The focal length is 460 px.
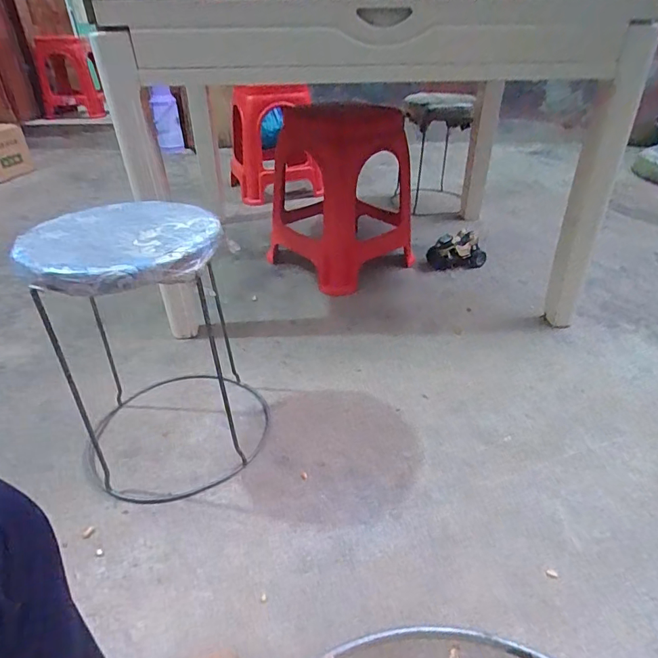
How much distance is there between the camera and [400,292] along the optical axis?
4.682 ft

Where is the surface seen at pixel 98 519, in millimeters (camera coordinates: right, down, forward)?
(-390, 323, 779)

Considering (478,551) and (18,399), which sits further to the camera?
(18,399)

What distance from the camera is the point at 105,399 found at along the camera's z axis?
3.419ft

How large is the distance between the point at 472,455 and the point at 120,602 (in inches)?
24.89

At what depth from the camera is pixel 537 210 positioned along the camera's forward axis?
1922mm

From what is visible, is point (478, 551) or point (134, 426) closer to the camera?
point (478, 551)

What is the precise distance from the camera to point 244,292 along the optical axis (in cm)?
145.5

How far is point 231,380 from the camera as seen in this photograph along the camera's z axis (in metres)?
1.05

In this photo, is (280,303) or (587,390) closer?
(587,390)

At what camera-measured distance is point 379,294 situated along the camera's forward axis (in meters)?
1.42

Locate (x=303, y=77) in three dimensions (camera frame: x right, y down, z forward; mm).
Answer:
(-54, -531, 973)

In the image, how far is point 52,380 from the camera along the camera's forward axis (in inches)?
42.33

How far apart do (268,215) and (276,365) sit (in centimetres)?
102.9

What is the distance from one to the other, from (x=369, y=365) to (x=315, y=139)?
0.76 metres

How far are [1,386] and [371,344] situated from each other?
0.89m

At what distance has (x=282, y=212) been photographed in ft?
5.43

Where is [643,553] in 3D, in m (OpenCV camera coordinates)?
(0.490, 0.350, 0.718)

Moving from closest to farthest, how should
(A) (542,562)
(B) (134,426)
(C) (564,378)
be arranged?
1. (A) (542,562)
2. (B) (134,426)
3. (C) (564,378)

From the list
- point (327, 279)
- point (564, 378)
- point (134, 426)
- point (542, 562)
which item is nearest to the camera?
point (542, 562)

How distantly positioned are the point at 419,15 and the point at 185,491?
0.99m

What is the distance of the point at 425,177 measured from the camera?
240.3 centimetres

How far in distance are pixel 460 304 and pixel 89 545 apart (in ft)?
3.56
